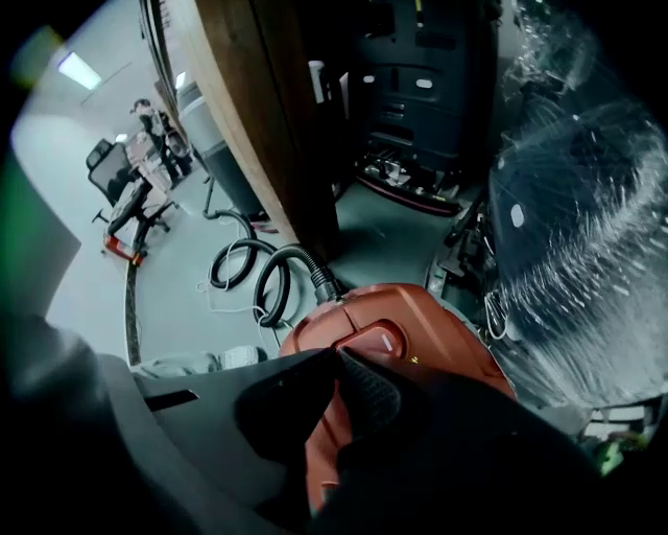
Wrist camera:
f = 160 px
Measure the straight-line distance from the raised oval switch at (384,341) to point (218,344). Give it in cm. My estimate is 78.5 centimeters.
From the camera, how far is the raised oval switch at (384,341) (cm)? 10.9 centimeters, roughly.
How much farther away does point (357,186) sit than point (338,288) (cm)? Around 56.3 centimeters deeper.
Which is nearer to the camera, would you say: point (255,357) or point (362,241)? It looks like point (255,357) is nearer.
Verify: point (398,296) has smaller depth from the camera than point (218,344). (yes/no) Yes.
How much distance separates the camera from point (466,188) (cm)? Depth: 71.9 centimeters.
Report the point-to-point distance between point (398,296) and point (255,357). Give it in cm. Estimated: 58.7 centimeters.
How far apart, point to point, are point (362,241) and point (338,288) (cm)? Close to 44.7 centimeters.
